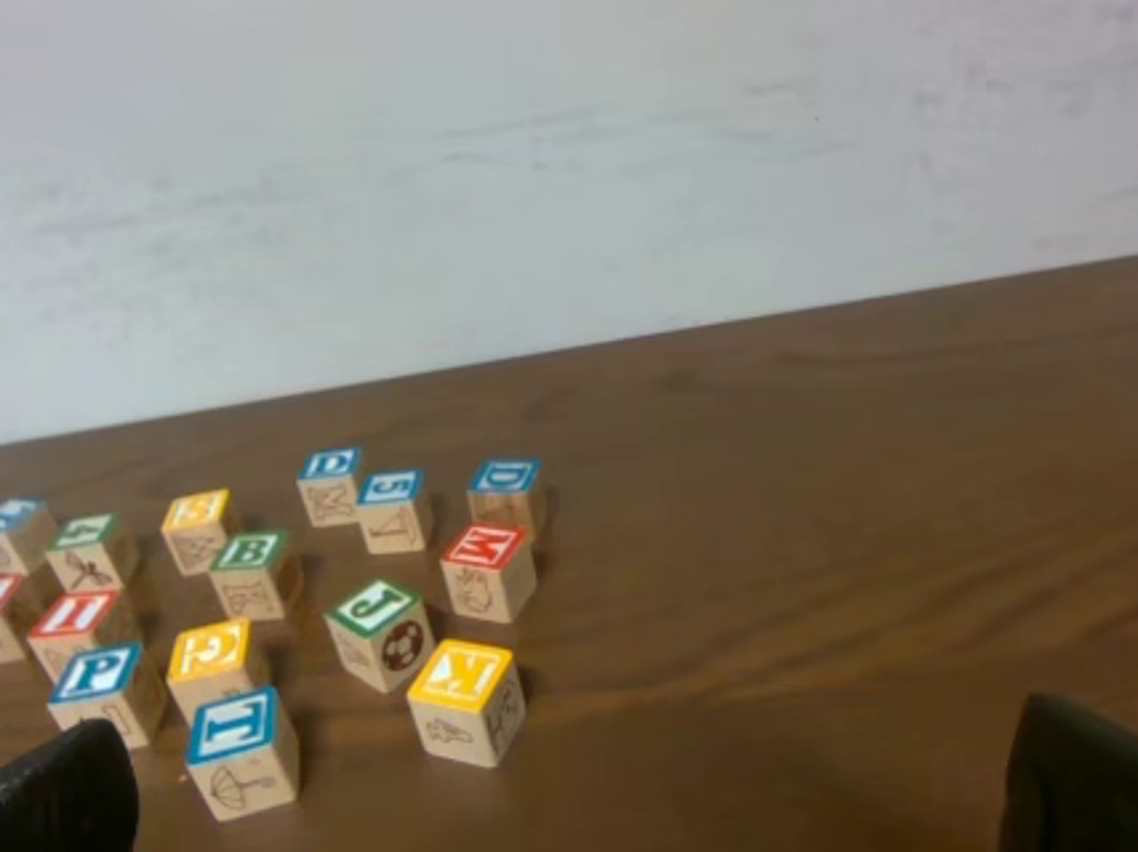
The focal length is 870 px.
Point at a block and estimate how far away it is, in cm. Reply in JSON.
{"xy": [467, 693], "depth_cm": 30.0}
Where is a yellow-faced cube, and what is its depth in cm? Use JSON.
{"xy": [219, 666], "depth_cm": 33.2}
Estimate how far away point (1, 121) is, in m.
0.524
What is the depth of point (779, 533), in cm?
39.9
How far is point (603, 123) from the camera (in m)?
0.548
